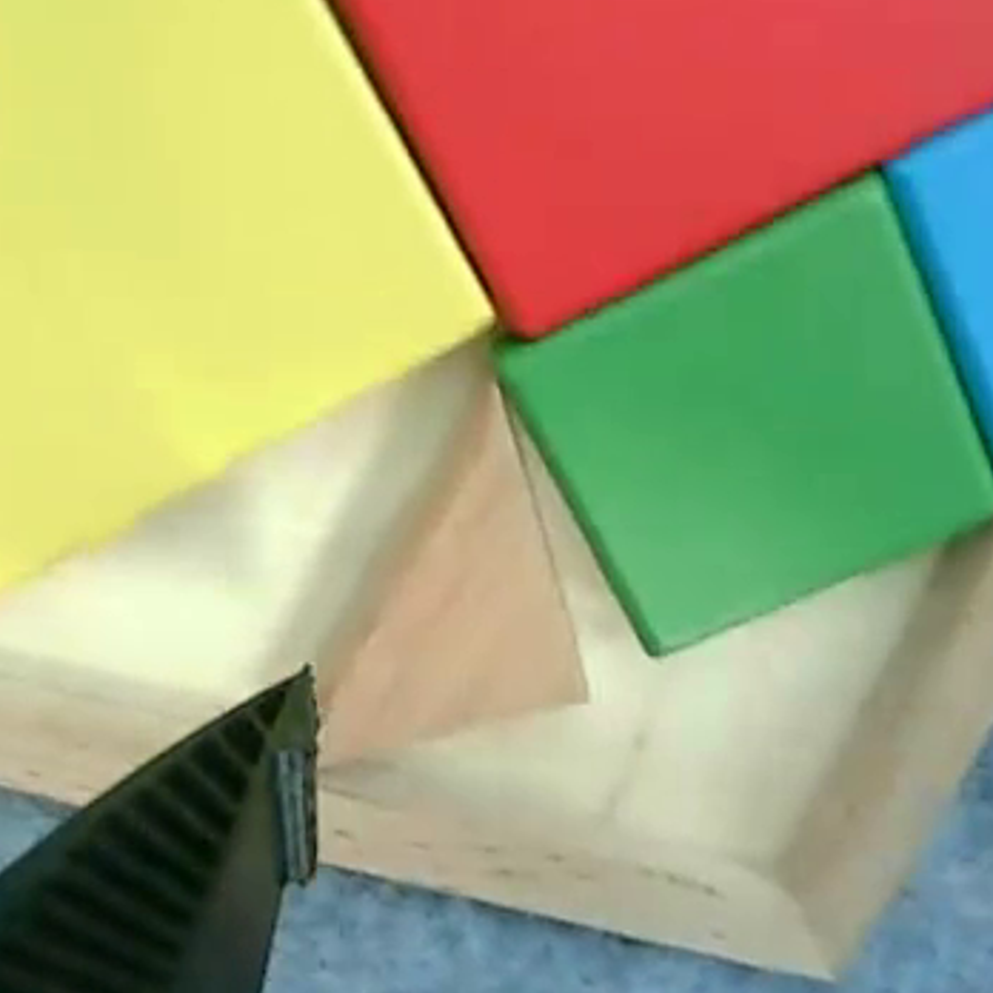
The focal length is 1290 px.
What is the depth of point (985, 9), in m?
0.103
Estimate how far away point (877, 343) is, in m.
0.114
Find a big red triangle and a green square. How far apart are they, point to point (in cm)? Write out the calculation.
Big red triangle: at (709, 12), depth: about 10.4 cm
Green square: at (763, 415), depth: about 11.7 cm
Difference across the image: about 3.2 cm
Depth difference = 11.7 - 10.4 = 1.3 cm
Total distance = sqrt(difference across the image^2 + depth difference^2) = sqrt(3.2^2 + 1.3^2) = 3.5 cm
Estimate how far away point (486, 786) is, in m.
0.141
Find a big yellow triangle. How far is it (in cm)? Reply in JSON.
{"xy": [161, 209], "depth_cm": 11.1}
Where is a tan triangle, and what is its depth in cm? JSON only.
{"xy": [449, 617], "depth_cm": 12.9}
